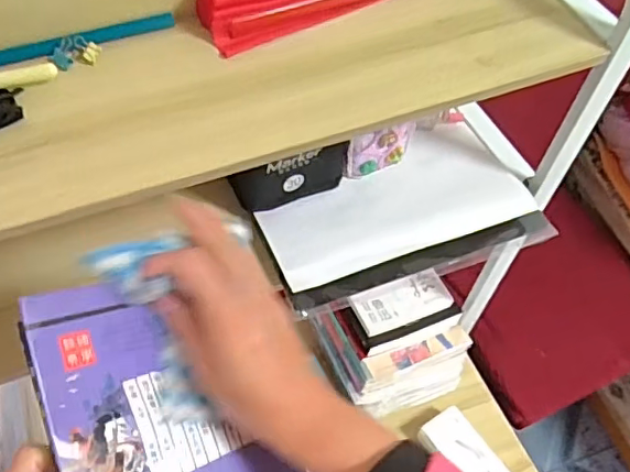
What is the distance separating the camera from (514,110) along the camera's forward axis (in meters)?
0.81

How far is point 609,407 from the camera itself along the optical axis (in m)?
1.47

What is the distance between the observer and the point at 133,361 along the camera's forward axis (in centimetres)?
35.1

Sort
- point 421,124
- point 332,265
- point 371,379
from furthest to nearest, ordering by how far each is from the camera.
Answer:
point 371,379
point 421,124
point 332,265

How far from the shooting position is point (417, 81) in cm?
53.8

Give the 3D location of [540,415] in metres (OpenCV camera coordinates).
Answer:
(0.375, 0.301, 1.053)

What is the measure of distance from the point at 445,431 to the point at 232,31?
0.69 meters

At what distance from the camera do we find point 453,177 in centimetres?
71.6

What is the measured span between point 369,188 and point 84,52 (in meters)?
0.34

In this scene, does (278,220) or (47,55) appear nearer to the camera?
(47,55)

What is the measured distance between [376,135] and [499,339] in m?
0.55

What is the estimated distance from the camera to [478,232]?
27.11 inches

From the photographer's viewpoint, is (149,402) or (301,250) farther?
(301,250)

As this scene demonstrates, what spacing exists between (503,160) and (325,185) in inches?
9.65

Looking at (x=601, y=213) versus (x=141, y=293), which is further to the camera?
(x=601, y=213)

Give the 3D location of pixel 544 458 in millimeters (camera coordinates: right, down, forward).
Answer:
(531, 517, 1459)

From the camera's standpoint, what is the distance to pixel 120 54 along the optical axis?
20.97 inches

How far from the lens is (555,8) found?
61.9 cm

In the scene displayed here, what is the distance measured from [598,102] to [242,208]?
379mm

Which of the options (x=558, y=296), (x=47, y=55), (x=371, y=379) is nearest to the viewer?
(x=47, y=55)

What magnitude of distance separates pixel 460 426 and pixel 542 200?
0.40 metres

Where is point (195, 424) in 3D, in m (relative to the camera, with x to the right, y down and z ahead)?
(-0.071, 0.111, 0.358)

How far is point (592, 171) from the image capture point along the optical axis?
1.30 metres
